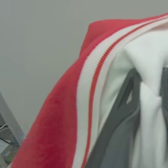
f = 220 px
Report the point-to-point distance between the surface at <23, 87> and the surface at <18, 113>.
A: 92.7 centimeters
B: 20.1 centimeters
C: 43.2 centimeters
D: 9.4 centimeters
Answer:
D: 9.4 centimeters
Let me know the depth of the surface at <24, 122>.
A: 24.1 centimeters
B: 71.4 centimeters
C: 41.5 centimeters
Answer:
B: 71.4 centimeters
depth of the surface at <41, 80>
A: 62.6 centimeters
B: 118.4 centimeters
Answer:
A: 62.6 centimeters
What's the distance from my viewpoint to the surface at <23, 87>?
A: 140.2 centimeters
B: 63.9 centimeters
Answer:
B: 63.9 centimeters
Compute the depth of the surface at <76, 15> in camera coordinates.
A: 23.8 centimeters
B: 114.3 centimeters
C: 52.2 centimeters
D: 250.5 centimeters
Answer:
C: 52.2 centimeters
